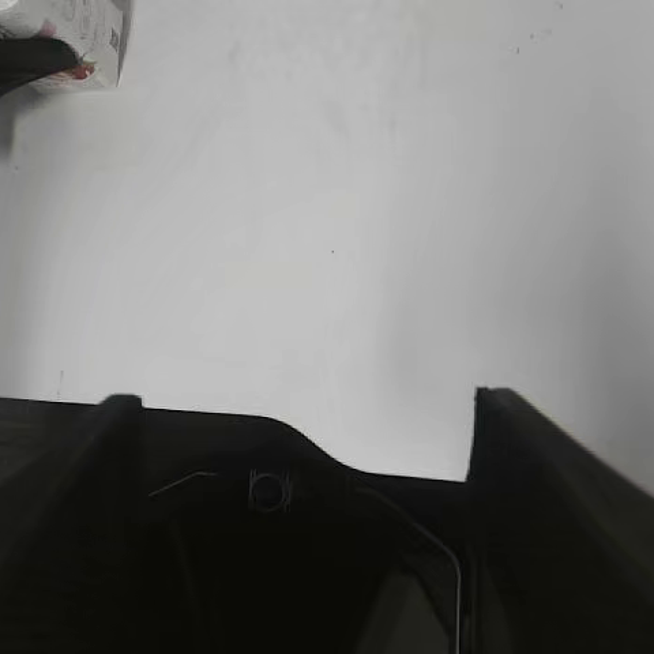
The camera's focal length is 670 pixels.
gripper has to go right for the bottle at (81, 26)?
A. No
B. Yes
A. No
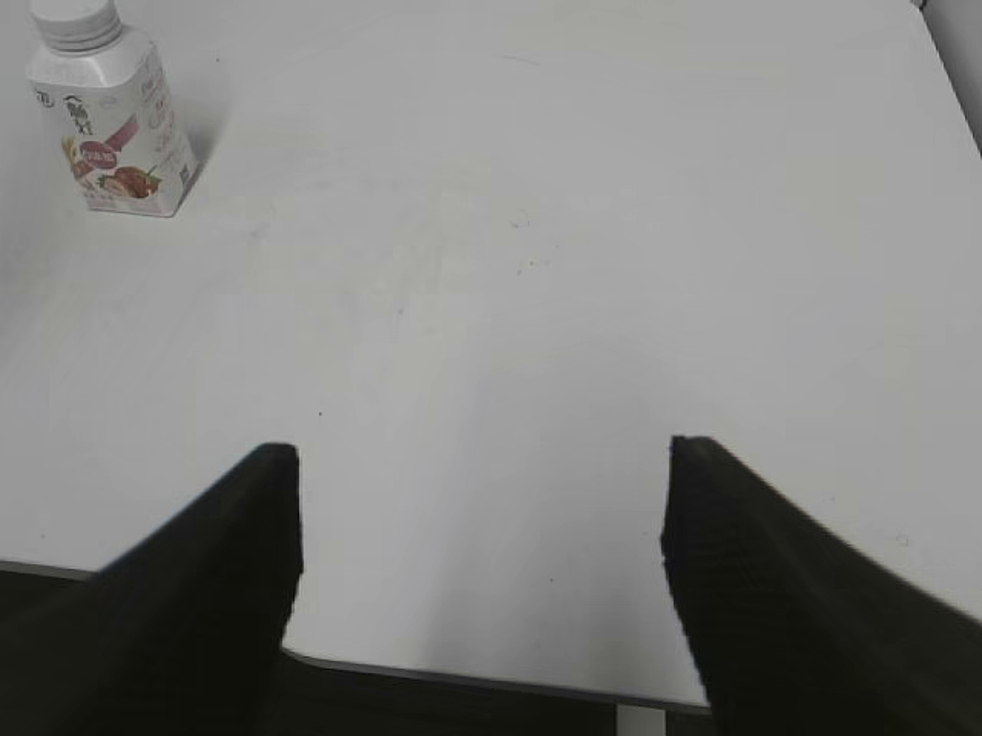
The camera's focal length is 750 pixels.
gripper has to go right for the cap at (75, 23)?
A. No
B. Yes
A. No
